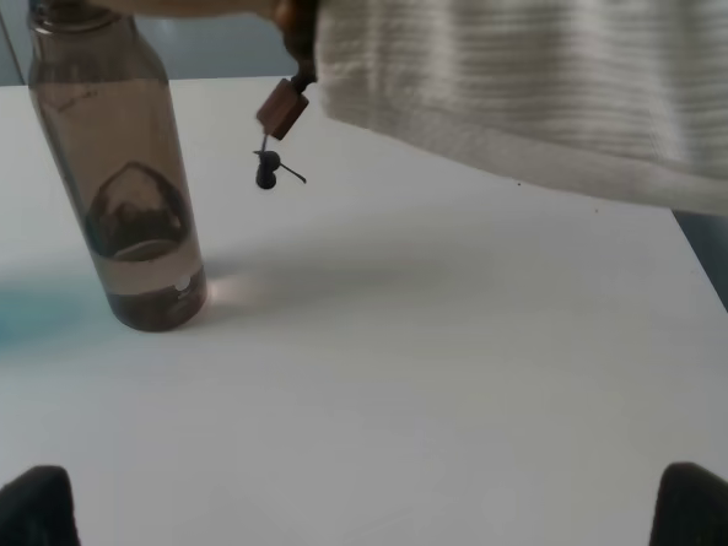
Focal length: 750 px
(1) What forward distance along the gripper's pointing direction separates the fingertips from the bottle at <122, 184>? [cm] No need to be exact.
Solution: 29 cm
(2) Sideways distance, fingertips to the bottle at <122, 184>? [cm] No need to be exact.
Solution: left 11 cm
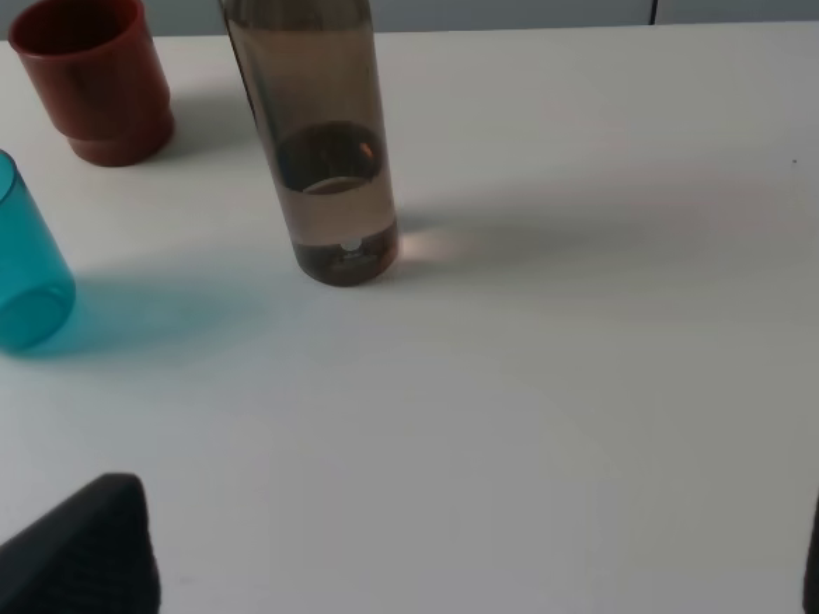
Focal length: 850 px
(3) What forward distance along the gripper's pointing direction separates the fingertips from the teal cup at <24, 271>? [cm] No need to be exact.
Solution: 30 cm
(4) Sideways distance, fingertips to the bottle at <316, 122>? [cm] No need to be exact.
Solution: left 6 cm
